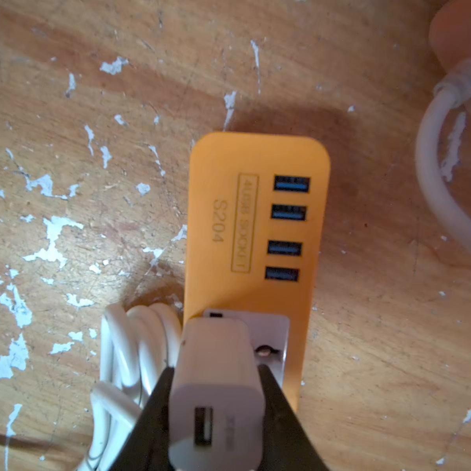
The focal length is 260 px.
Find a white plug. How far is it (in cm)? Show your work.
Position in the image: (217, 399)
Edges: (170, 394), (263, 394)
Span in pixels = 263 - 170 = 93 px
Real span ~ 2.4 cm
Distance from the camera = focal length * real span / span in pixels = 260 * 2.4 / 93 = 6.7 cm
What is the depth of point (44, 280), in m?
0.14
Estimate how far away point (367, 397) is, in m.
0.15
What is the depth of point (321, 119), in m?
0.12
